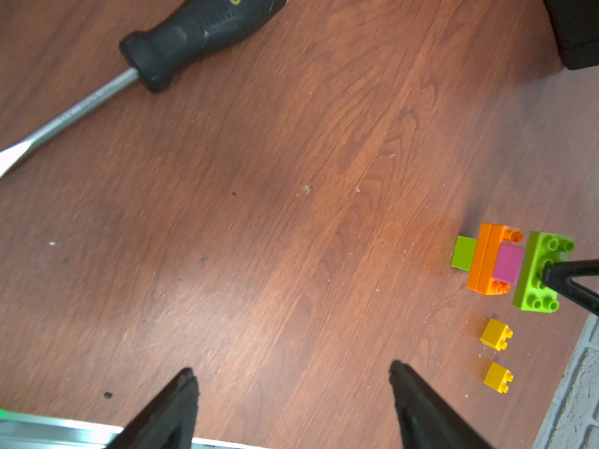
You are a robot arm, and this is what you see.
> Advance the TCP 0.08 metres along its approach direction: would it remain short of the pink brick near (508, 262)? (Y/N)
Y.
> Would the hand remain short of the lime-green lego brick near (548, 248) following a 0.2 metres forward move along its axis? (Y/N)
N.
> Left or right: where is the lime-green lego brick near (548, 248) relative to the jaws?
right
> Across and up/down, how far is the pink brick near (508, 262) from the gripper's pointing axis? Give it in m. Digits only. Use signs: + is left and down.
-0.199, 0.044
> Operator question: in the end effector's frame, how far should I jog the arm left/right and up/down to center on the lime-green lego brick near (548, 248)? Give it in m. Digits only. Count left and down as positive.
-0.226, 0.027
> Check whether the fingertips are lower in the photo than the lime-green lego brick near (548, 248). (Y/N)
Y.
